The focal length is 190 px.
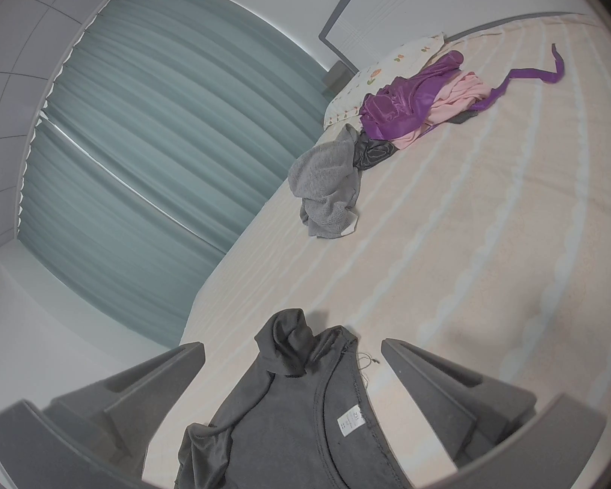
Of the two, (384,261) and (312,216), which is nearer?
(384,261)

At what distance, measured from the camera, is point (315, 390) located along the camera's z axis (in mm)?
193

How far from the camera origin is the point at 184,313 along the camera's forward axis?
176.6 cm

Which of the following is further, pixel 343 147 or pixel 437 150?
pixel 343 147

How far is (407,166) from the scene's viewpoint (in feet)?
1.03

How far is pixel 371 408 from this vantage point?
0.470ft

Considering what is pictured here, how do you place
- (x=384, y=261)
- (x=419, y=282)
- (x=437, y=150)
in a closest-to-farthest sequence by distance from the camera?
(x=419, y=282), (x=384, y=261), (x=437, y=150)

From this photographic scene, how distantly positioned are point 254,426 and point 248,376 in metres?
0.09

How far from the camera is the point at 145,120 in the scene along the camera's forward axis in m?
1.02

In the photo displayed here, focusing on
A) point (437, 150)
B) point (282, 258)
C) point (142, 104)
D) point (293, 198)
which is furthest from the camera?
point (142, 104)

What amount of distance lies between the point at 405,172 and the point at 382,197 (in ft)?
0.20

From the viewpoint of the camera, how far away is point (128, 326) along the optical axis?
1648mm

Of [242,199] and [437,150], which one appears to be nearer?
[437,150]

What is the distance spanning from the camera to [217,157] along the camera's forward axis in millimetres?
1297

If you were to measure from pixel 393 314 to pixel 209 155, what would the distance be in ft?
5.04

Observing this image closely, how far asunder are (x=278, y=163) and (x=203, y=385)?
1.44 metres

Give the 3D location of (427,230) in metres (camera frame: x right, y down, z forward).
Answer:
(0.148, -0.018, 0.216)

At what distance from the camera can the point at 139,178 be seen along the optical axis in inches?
46.11

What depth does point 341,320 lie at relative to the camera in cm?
23.8

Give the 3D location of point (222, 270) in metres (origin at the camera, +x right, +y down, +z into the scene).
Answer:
(-0.487, 0.153, 1.072)

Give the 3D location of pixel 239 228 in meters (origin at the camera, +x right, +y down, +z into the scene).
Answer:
(-0.542, -0.134, 1.552)

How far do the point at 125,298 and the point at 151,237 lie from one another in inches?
34.53

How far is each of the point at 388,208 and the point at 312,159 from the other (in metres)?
0.20
